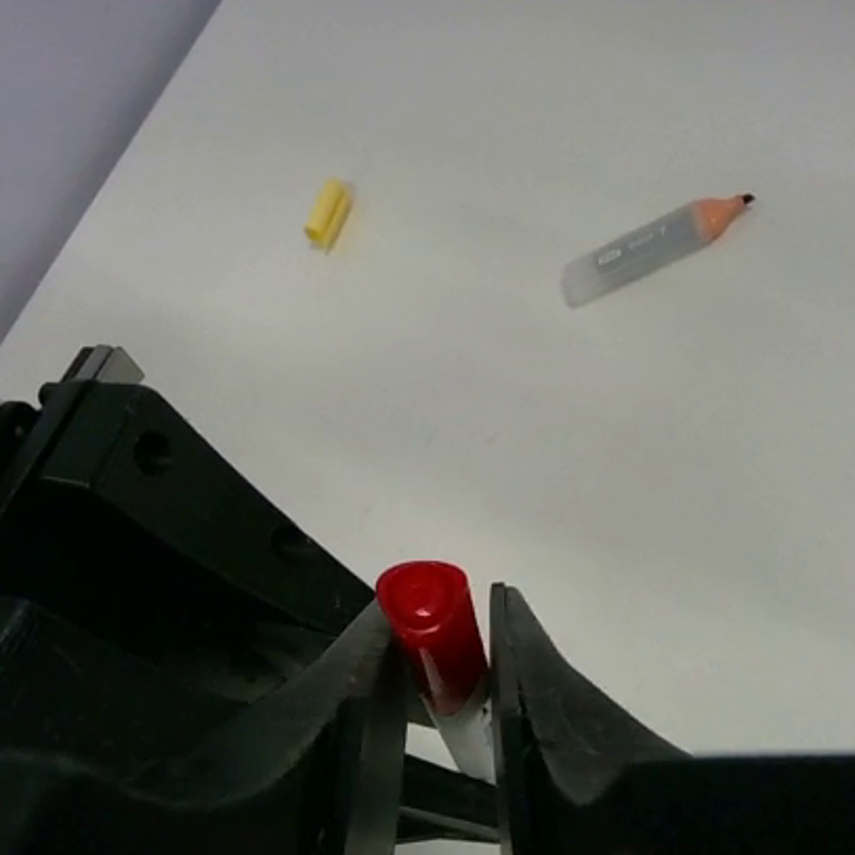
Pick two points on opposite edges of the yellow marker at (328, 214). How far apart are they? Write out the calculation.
Real span: about 4.3 cm
Opposite edges: (314, 245), (343, 184)
Span in pixels = sqrt((343 - 314)^2 + (245 - 184)^2) = 68 px
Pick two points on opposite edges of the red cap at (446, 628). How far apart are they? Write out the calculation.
Real span: about 1.1 cm
Opposite edges: (405, 648), (473, 616)
Span in pixels = sqrt((473 - 405)^2 + (648 - 616)^2) = 75 px
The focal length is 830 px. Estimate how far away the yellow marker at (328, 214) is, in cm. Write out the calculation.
Distance = focal length * real span / span in pixels = 830 * 4.3 / 68 = 52.5 cm
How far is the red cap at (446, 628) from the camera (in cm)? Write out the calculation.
Distance = focal length * real span / span in pixels = 830 * 1.1 / 75 = 12.2 cm
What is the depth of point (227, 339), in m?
0.56
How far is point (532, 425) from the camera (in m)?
0.44
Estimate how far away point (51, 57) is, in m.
0.64
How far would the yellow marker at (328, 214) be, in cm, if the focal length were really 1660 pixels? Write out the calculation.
Distance = focal length * real span / span in pixels = 1660 * 4.3 / 68 = 105.0 cm
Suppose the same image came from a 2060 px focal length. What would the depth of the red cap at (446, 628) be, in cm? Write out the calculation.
Distance = focal length * real span / span in pixels = 2060 * 1.1 / 75 = 30.2 cm
